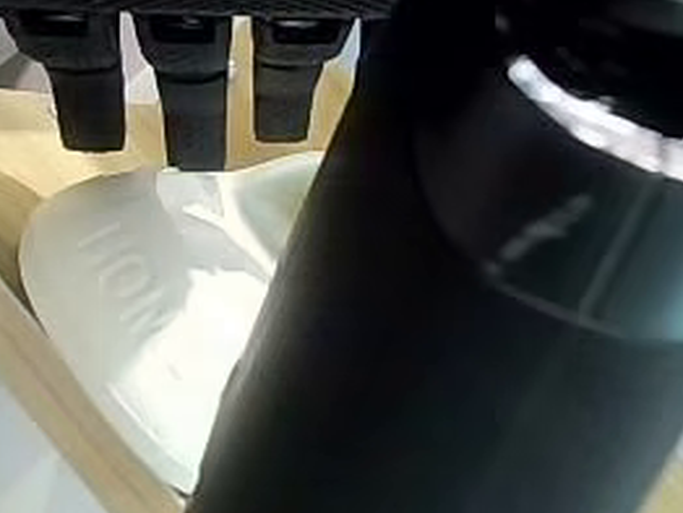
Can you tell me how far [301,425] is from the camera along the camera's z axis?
69 millimetres

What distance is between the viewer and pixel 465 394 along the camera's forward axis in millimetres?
61

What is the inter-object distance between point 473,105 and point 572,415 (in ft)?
0.079

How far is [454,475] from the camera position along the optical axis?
0.211ft

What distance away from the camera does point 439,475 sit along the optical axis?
6.5cm

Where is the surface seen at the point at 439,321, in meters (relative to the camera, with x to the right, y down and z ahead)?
(0.007, 0.005, 0.060)

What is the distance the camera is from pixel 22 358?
0.171 metres

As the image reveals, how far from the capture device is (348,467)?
2.65 inches

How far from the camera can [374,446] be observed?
66 millimetres

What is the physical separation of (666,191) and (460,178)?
0.013 metres

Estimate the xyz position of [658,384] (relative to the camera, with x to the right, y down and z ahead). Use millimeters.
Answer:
(23, 9, 60)

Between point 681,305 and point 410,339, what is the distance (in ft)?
0.061

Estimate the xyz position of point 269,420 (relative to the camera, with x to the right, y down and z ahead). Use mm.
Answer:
(-6, 14, 71)

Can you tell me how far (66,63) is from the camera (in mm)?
129

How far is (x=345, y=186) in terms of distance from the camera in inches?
2.49

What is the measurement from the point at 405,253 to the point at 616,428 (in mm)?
20
